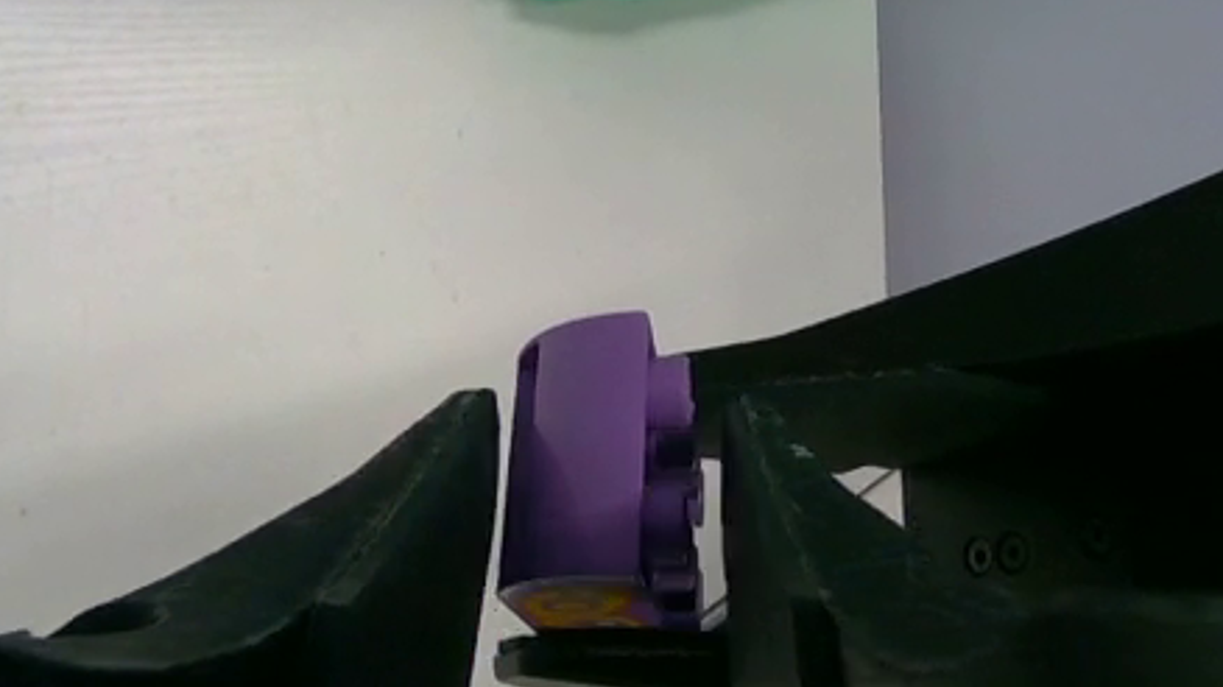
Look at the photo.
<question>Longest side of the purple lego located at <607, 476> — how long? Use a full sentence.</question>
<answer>Taking its longest dimension, the purple lego located at <607, 476> measures about 39mm.</answer>
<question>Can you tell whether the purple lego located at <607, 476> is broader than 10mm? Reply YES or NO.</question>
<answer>YES</answer>
